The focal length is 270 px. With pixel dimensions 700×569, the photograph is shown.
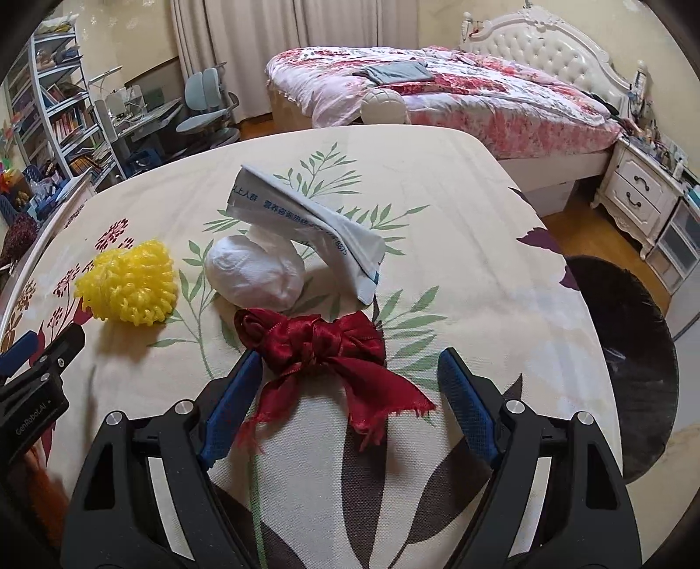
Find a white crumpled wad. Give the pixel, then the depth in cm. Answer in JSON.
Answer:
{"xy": [256, 273], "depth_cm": 11.7}

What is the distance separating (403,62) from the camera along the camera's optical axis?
548mm

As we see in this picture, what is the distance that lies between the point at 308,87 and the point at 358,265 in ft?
2.613

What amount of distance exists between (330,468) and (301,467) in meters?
0.012

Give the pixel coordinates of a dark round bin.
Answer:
[630, 372]

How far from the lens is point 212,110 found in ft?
5.833

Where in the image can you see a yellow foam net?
(129, 285)

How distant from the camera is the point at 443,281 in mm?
148

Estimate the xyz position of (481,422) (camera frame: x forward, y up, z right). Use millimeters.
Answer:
(68, -43, 40)

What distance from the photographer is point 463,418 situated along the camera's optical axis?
82 millimetres

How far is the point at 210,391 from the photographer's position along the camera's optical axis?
0.253ft

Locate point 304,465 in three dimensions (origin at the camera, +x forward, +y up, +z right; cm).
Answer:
(9.3, -7.7, -1.9)

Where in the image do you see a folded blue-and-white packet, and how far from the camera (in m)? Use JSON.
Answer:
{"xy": [315, 215], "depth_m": 0.121}

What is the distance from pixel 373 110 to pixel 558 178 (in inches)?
39.48

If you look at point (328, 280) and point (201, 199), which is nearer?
point (328, 280)

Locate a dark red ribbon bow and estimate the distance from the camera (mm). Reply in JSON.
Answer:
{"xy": [323, 345], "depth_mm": 107}

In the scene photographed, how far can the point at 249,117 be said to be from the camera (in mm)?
2241

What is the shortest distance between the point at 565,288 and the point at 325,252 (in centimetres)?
15.9

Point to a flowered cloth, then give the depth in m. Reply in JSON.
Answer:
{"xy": [437, 184], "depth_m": 0.212}

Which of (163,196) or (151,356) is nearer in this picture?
(151,356)

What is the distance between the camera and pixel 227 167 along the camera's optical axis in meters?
0.267

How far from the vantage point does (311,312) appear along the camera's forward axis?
140 mm

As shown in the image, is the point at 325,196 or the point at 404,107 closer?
the point at 325,196
